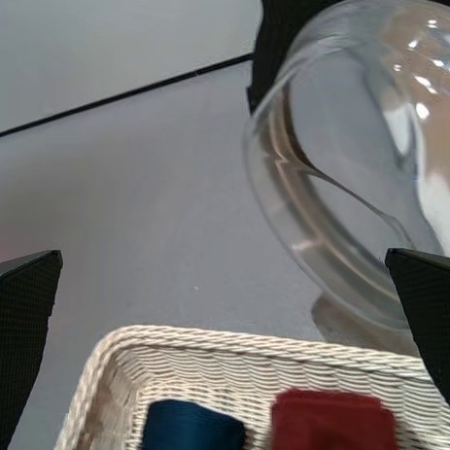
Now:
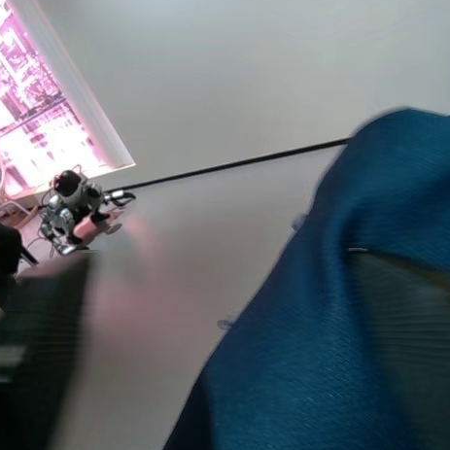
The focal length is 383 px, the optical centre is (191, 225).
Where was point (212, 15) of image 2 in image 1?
out of view
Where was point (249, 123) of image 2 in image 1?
[59, 71]
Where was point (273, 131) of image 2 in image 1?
[86, 79]
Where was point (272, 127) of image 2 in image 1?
[85, 75]
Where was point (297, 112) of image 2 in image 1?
[108, 57]
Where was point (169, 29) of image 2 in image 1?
out of view
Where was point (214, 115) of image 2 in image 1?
[19, 62]
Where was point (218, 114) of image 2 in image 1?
[23, 61]
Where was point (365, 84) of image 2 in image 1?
[167, 26]
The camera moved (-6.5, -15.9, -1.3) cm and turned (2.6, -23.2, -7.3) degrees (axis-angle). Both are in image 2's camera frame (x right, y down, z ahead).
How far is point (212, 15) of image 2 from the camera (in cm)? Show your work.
Match in image 1: out of view, so can't triangulate
Estimated depth ≈ 166.6 cm
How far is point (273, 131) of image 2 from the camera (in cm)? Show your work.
Match in image 1: (86, 79)
Lens distortion: small
With the camera's turn undone = (86, 79) rotated by (-2.6, 23.2, 7.3) degrees = (262, 99)
Disparity in y = 99 - 131 = -32 px
Pixels from centre = 99 - 225 = -126 px
Depth = (focal length × move down - pixels from centre × move ahead) / disparity = (383 × (-15.9) - (-126) × (-1.3)) / (-32) = (-6089.7 - 163.8) / (-32) = -6253.5 / (-32) = 195.4 cm
